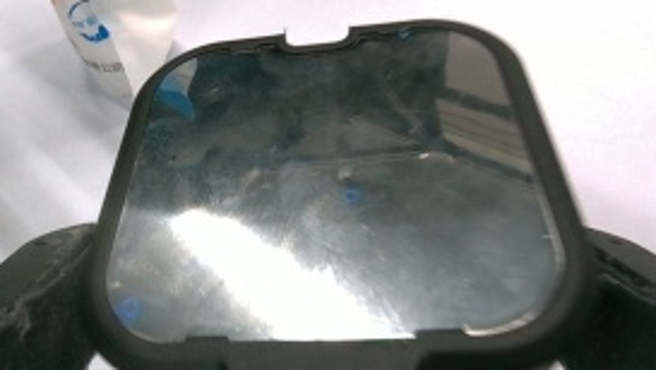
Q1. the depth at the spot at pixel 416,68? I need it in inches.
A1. That's 3.5 inches.

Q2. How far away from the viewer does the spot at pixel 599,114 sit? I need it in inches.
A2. Roughly 8.2 inches.

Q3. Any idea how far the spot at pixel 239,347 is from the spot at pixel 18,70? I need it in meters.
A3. Estimated: 0.266 meters.

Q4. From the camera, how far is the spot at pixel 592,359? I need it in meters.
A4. I'd estimate 0.082 meters.

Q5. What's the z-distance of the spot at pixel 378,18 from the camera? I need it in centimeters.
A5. That's 26.3 centimeters.

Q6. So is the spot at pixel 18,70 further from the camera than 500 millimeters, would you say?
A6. Nope.

